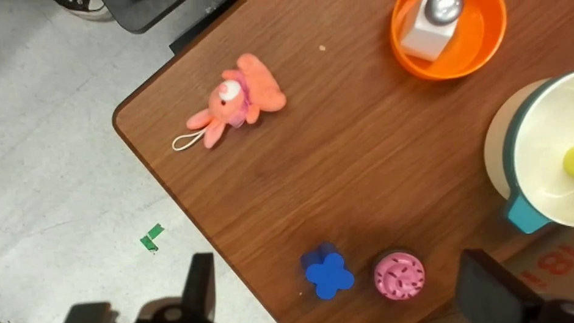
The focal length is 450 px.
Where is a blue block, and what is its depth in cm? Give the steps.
Location: (326, 272)
Edge pixels: (309, 281), (344, 261)
Size in pixels = √((344 − 309)² + (281 − 261)²) = 40 px
True size ≈ 3.5 cm
Distance from the camera = focal length × true size ÷ size in pixels = 450 × 3.5 ÷ 40 = 39.4 cm
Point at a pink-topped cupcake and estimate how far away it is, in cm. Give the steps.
Location: (400, 272)
Edge pixels: (374, 275), (425, 275)
Size in pixels = 425 − 374 = 51 px
True size ≈ 4.2 cm
Distance from the camera = focal length × true size ÷ size in pixels = 450 × 4.2 ÷ 51 = 37.1 cm
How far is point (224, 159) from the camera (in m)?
0.410
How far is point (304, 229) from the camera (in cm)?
42.4
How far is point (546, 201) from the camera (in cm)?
39.1
